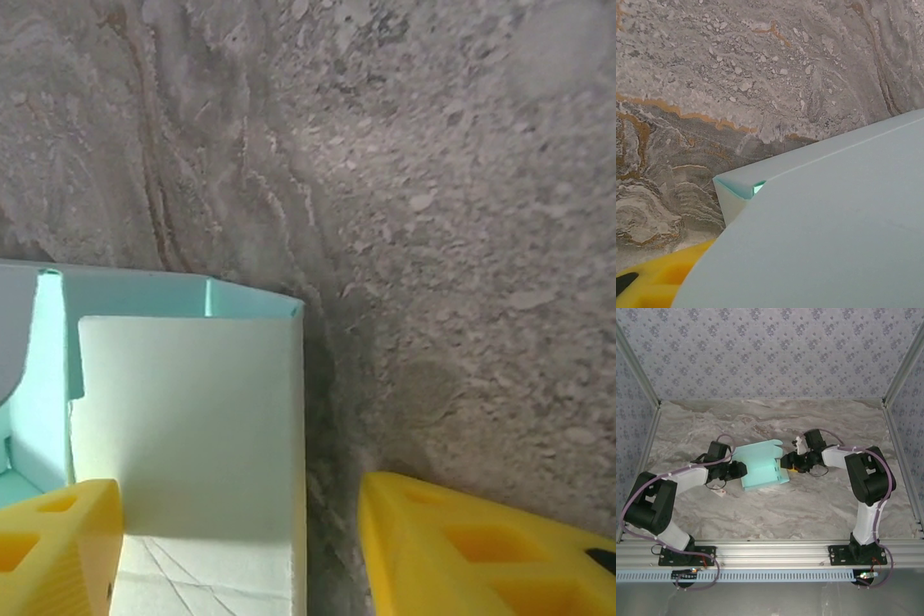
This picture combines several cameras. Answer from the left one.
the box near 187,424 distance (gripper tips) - 0.7 inches.
